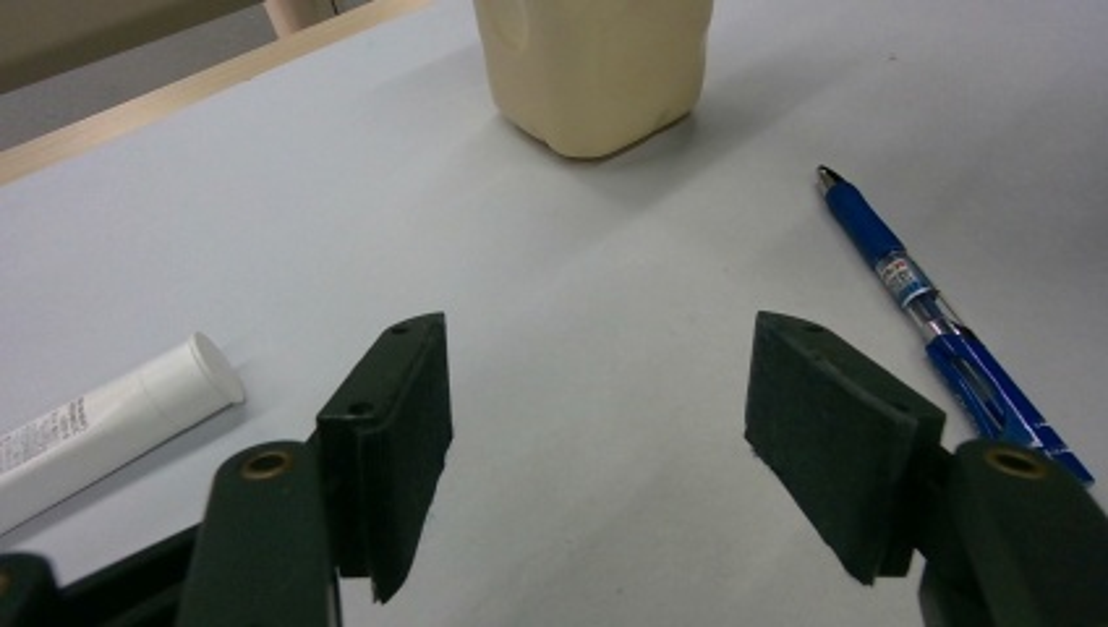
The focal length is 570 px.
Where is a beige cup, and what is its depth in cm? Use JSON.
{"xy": [594, 61], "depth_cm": 21.3}
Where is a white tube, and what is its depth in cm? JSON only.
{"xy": [105, 427], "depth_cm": 16.7}
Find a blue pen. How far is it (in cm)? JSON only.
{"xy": [1010, 421], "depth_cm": 15.2}
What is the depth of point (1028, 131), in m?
0.246
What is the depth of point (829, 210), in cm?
22.5
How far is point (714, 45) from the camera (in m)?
0.322
